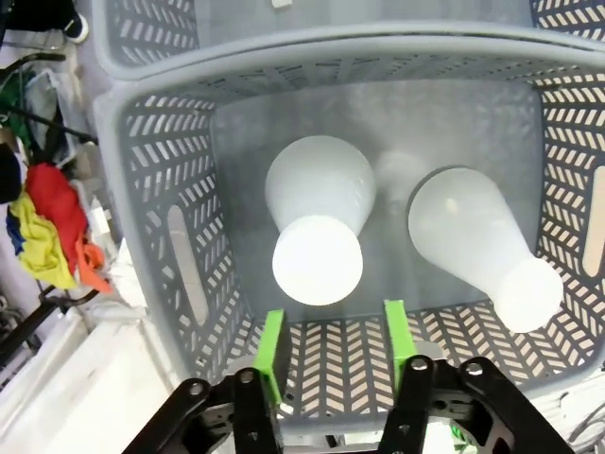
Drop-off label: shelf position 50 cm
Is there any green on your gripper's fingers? Yes, both of your gripper's fingers have bright green on them.
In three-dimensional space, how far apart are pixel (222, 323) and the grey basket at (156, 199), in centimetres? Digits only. 11.8
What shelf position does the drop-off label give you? The label gives a shelf position of 50 cm.
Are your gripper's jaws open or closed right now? Your gripper's jaws are open, with a gap between them.
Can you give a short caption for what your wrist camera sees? A gripper reaches over a grey plastic basket holding two pale, bottle-like objects.
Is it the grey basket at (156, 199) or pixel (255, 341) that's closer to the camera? grey basket at (156, 199)
